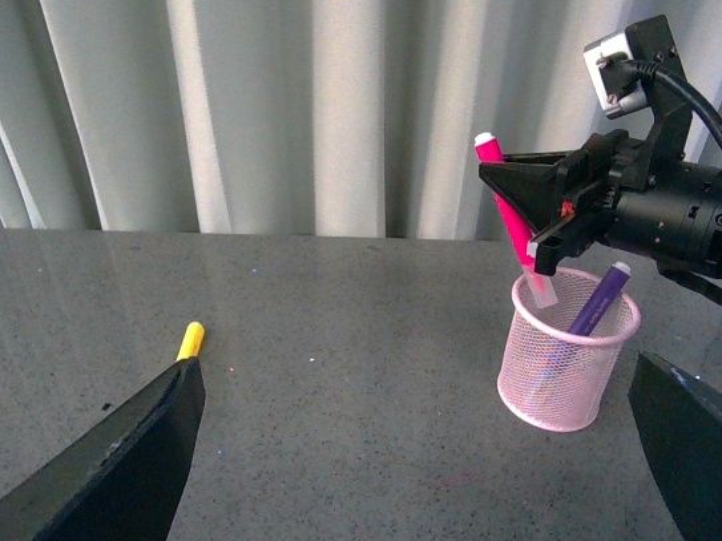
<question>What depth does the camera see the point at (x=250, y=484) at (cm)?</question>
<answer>approx. 36cm</answer>
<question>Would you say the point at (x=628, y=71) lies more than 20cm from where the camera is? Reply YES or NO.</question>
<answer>YES</answer>
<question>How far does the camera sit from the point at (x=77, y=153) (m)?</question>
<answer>approx. 0.64m</answer>
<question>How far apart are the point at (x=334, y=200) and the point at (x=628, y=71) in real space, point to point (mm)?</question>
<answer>approx. 425mm</answer>
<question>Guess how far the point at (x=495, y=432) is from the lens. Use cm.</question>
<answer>approx. 40cm</answer>
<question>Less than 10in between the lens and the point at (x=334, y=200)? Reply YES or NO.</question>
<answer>NO</answer>
